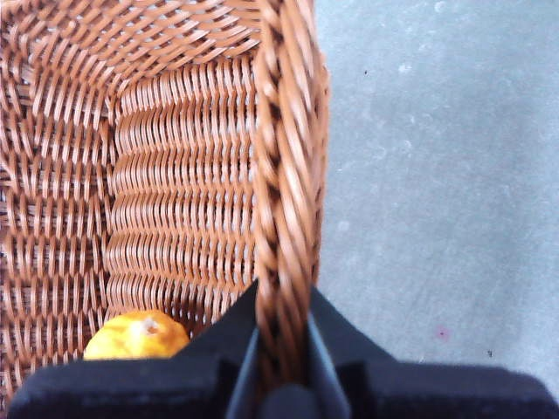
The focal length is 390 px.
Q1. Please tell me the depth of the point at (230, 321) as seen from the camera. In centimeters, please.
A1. 9.5

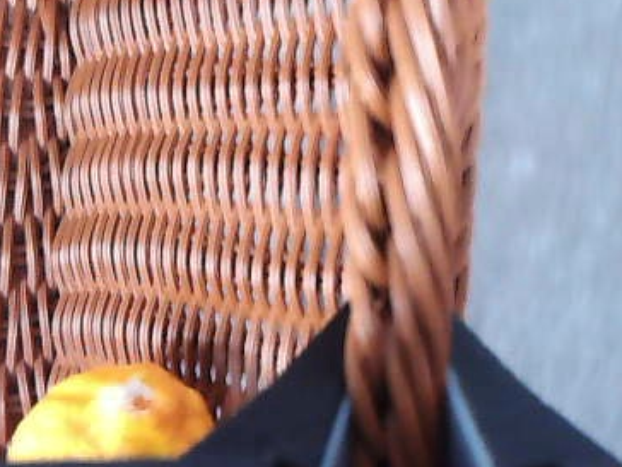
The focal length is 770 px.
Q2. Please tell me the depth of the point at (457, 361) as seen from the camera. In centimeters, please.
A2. 10.4

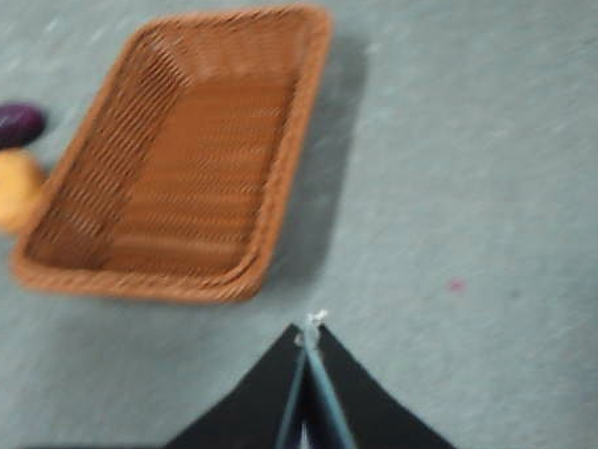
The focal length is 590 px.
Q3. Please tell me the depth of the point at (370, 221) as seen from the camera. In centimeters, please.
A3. 43.3

